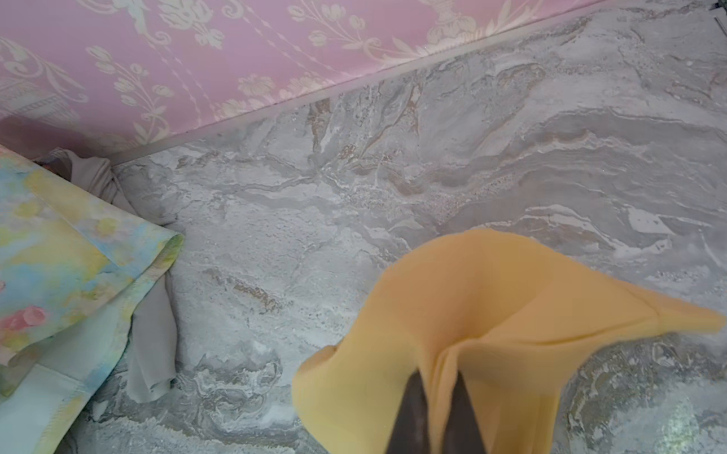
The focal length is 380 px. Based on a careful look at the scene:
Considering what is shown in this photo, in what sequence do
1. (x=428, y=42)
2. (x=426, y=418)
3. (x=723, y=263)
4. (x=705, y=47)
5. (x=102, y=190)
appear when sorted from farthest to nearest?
(x=102, y=190)
(x=428, y=42)
(x=705, y=47)
(x=723, y=263)
(x=426, y=418)

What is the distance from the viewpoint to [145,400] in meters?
0.456

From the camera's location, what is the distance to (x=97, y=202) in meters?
0.533

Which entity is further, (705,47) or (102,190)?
(102,190)

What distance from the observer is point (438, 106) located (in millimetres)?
432

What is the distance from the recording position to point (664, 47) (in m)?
0.332

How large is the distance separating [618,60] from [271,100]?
46.0cm

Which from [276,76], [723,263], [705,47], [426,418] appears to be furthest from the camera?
[276,76]

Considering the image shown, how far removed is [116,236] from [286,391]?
0.287m

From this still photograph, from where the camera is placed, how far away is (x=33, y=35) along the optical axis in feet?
1.564

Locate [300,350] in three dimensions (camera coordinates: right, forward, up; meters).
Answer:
(-0.057, 0.410, -0.111)

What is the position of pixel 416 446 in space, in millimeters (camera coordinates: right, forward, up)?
(10, 74, -37)

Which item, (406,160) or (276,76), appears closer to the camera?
(406,160)

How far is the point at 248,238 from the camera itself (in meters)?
0.486

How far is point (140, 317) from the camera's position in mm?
483

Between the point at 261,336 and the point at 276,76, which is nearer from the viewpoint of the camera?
the point at 261,336

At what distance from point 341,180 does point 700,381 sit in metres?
0.373

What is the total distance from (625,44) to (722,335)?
281mm

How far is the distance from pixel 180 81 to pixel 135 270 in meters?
0.230

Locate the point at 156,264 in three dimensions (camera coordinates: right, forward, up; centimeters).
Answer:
(-23.9, 51.1, -3.7)

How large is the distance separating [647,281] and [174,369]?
0.463 meters

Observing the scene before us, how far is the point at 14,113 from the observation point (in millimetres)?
599

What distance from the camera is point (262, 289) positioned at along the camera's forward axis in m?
0.453
